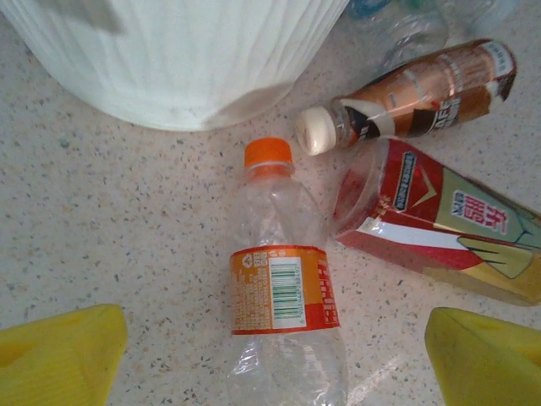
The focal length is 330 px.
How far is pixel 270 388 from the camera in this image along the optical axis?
149 millimetres

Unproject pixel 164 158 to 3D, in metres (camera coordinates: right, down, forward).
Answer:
(-0.071, -0.029, 0.220)

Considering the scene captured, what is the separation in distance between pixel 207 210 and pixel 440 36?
8.49 inches

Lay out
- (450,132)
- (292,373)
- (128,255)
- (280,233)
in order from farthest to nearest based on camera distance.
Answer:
(450,132)
(128,255)
(280,233)
(292,373)

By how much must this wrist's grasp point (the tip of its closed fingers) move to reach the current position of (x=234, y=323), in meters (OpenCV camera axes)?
(-0.019, 0.026, 0.071)

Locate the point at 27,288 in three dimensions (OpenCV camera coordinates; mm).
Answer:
(-135, 48, 180)

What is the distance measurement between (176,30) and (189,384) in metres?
0.181

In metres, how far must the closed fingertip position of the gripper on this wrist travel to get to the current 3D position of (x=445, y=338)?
0.045

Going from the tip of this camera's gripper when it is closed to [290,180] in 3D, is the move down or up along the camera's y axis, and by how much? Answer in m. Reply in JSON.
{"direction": "up", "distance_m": 0.047}

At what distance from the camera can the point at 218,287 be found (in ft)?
0.672

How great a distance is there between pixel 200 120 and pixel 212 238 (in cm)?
7.8

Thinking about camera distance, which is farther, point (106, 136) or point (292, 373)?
point (106, 136)

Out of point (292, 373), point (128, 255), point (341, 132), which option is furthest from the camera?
point (341, 132)

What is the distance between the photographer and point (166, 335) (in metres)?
0.190

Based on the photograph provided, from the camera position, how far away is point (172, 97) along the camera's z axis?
0.185 m

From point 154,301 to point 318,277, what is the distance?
3.88 inches

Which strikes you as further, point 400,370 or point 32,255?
point 400,370

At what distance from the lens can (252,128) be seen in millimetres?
242

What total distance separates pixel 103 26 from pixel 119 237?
11.7 cm

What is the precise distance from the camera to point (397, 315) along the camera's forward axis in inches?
8.91

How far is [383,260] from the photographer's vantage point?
0.235 m

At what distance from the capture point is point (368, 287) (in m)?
0.227

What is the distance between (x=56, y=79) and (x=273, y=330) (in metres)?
0.206

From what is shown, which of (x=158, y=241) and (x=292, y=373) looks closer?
(x=292, y=373)

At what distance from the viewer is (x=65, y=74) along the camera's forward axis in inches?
7.30

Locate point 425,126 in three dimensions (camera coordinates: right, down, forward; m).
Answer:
(0.112, -0.055, 0.236)

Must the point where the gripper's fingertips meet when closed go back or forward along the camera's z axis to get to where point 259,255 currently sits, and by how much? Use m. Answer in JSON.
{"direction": "forward", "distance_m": 0.073}
